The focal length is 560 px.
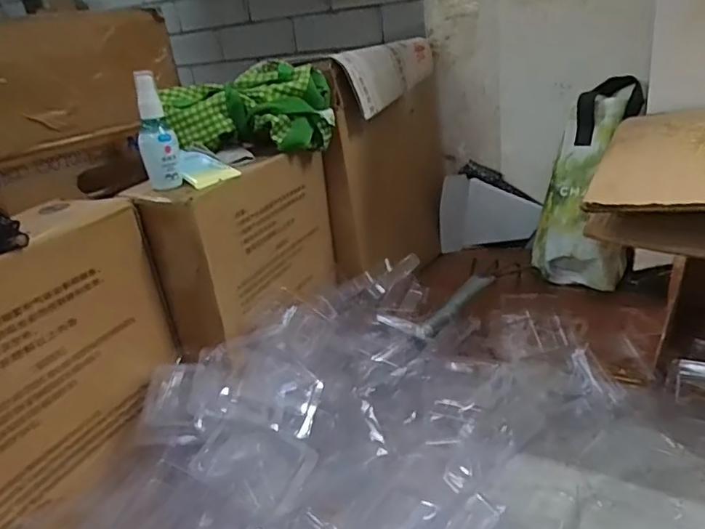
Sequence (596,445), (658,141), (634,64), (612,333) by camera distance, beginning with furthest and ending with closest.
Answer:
(634,64), (612,333), (658,141), (596,445)

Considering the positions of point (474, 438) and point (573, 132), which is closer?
point (474, 438)

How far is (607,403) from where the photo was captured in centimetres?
60.0

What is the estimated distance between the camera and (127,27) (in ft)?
2.540

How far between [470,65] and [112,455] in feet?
2.860

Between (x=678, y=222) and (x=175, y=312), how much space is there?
523mm

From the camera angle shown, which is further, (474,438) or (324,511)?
(474,438)

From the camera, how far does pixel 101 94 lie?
80.6cm

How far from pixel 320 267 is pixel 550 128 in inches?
19.10

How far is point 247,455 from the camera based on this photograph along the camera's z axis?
54.4cm

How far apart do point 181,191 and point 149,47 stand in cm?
31.4

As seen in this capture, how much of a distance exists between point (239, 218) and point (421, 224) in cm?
46.1

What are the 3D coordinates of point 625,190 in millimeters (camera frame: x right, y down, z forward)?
(259, -71, 531)

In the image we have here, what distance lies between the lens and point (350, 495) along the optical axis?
507 mm

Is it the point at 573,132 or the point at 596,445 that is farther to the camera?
the point at 573,132

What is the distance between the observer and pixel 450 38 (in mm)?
1028

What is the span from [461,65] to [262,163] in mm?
554

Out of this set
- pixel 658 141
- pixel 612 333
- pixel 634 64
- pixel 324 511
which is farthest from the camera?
pixel 634 64

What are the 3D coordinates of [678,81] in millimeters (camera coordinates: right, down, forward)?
(435, -244, 747)

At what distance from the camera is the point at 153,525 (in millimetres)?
503

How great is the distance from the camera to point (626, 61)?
2.847ft

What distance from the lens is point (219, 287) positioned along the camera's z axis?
61.2 cm

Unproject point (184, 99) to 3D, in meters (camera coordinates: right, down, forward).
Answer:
(-0.217, -0.215, 0.726)
